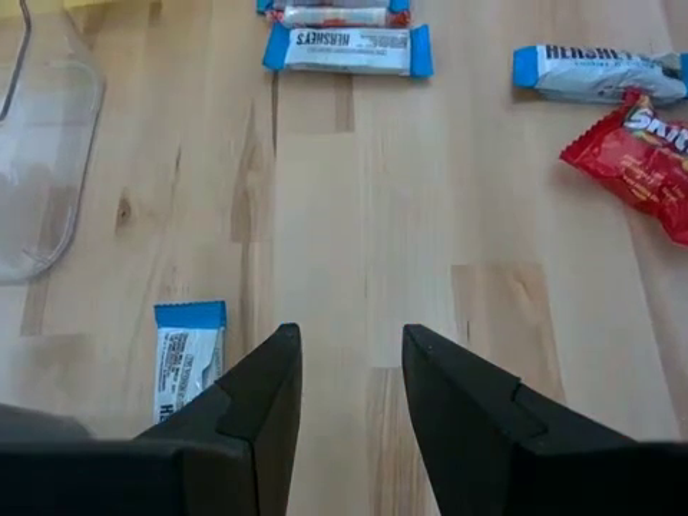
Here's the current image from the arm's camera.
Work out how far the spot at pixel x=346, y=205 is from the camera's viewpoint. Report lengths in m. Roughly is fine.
0.24
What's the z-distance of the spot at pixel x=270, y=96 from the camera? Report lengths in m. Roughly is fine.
0.27
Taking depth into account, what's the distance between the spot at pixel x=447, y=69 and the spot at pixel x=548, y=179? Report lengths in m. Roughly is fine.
0.09
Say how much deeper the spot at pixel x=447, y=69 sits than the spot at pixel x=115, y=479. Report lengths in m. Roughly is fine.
0.24
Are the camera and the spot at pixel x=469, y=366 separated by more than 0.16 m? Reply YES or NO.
NO
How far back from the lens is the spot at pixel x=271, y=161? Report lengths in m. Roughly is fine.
0.25
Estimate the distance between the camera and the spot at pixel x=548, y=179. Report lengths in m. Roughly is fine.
0.24
